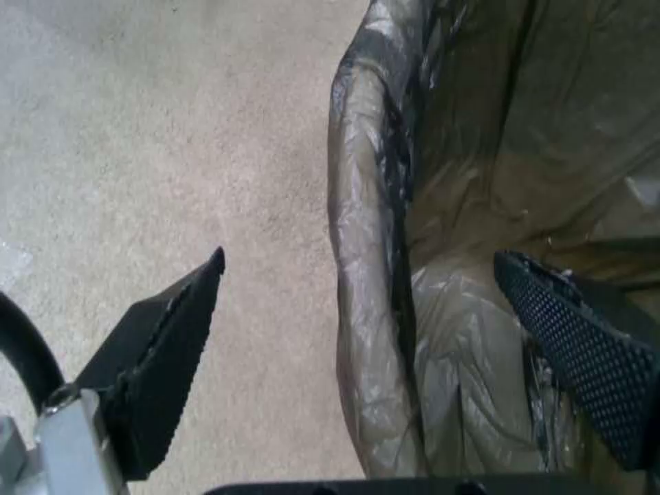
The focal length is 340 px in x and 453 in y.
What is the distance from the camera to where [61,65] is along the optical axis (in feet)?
1.496

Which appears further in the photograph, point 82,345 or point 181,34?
point 181,34

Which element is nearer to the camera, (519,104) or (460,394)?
(519,104)

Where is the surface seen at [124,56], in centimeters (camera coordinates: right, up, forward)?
(-29.1, 20.6, 46.8)

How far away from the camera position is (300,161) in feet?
1.399

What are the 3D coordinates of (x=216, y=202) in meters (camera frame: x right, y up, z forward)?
(-0.137, 0.044, 0.405)

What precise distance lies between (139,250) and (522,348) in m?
0.416

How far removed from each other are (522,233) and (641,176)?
0.296 feet

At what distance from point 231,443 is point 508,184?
0.305 metres

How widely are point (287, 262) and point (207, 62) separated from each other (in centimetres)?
25.8

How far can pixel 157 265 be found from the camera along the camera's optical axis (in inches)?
14.85

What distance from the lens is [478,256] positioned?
34.6 centimetres

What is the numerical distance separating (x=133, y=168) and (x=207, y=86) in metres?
0.127

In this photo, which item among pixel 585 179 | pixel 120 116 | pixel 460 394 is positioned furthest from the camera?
pixel 120 116

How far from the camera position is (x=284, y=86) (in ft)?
1.507

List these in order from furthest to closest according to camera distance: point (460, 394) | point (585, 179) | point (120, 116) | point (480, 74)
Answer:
point (120, 116)
point (460, 394)
point (585, 179)
point (480, 74)

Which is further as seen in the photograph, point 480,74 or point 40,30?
point 40,30

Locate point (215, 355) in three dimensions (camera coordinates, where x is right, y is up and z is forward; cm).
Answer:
(-12.0, -8.1, 34.9)

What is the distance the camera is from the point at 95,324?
35.1 cm

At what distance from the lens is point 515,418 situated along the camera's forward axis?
306mm

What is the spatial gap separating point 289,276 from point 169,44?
1.061 ft

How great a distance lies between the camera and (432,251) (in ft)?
1.114

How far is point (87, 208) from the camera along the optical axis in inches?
15.55
